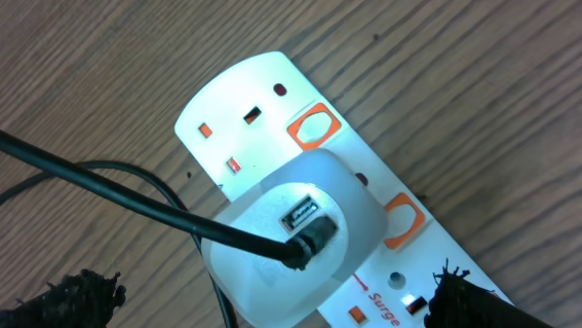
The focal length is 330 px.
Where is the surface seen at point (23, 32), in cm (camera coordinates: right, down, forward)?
(-17.9, -8.8, 21.4)

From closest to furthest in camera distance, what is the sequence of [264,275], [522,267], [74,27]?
[264,275]
[522,267]
[74,27]

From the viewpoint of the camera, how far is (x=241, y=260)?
0.391 feet

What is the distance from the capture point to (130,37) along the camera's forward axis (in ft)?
0.650

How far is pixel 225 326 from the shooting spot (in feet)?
0.602

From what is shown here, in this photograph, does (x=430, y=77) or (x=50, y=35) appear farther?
(x=50, y=35)

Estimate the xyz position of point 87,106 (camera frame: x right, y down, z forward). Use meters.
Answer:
(-0.128, -0.036, 0.204)

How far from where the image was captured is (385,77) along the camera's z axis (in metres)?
0.169

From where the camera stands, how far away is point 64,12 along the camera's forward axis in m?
0.207

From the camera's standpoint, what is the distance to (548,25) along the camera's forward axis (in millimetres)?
156

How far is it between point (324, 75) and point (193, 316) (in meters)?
0.153

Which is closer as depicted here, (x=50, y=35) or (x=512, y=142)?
(x=512, y=142)

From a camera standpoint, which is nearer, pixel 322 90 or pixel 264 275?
pixel 264 275

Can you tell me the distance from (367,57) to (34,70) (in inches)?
8.39

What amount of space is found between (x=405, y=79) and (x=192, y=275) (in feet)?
0.513

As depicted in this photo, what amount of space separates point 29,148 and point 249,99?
3.66 inches

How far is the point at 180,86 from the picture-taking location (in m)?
0.191

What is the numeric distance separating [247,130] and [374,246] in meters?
0.076

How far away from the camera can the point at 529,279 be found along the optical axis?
6.14 inches

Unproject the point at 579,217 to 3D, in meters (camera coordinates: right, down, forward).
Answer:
(0.128, 0.024, 0.153)

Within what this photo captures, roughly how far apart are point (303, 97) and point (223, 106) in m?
0.038

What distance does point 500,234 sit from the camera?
0.158 metres

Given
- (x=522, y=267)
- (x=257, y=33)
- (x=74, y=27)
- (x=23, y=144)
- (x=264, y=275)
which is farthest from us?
(x=74, y=27)
